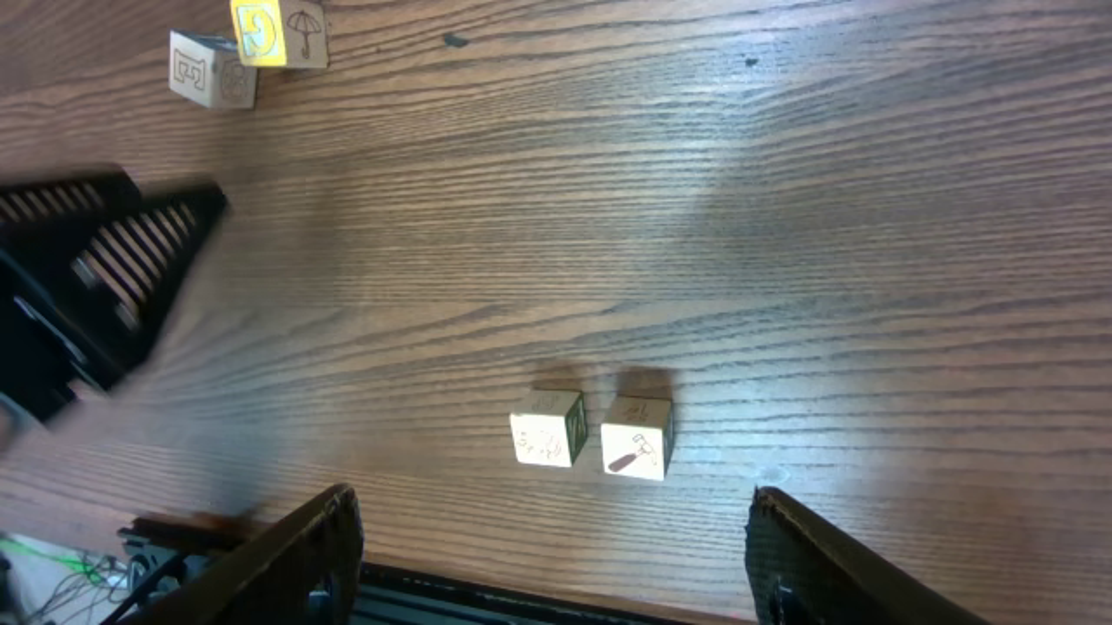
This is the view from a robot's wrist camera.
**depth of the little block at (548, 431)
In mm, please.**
The depth of the little block at (548, 431) is 287 mm.

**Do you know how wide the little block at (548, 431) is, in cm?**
The breadth of the little block at (548, 431) is about 4.2 cm.

